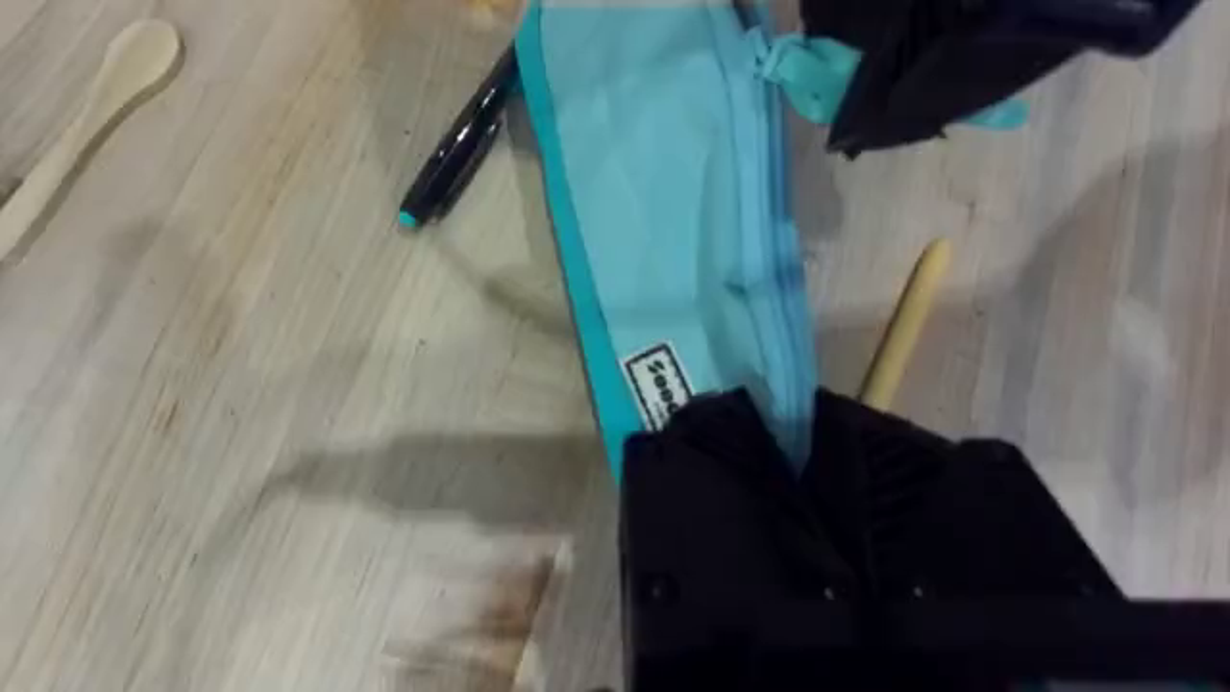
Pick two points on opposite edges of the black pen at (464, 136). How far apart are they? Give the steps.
Actual size ≈ 1.7 cm
Opposite edges: (450, 127), (488, 153)
Apparent size = sqrt((488 - 450)^2 + (153 - 127)^2) = 46 px
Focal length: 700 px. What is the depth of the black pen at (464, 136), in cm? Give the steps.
Distance from the camera = focal length * actual size / apparent size = 700 * 1.7 / 46 = 25.9 cm
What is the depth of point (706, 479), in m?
0.152
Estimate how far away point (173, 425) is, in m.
0.249
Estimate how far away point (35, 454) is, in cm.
24.3
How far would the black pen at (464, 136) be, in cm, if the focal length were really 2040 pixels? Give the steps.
Distance from the camera = focal length * actual size / apparent size = 2040 * 1.7 / 46 = 75.4 cm
